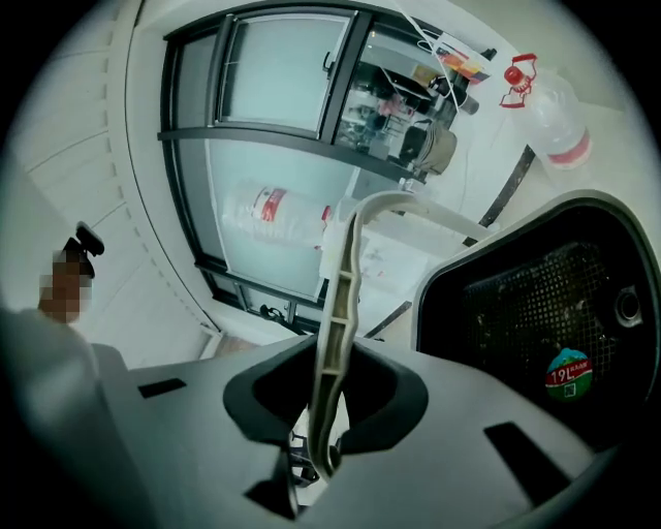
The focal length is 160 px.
- I want to know how far the handle at pixel (339, 311) is from the camera. In cm, please.
- approximately 9.4 cm
- distance camera point (224, 297)
In cm, please.
- approximately 249.1 cm
- How far off is point (359, 175) from whoever took this picture? In cm, please.
- approximately 102.0 cm
- Please tell me whether point (232, 154) or point (320, 348) is farther from the camera.
- point (232, 154)
- Please report the distance between the lens and point (293, 255). In cm, please.
- approximately 152.8 cm
- Point (220, 167) is how far from the camera? In cm, please.
- approximately 100.4 cm
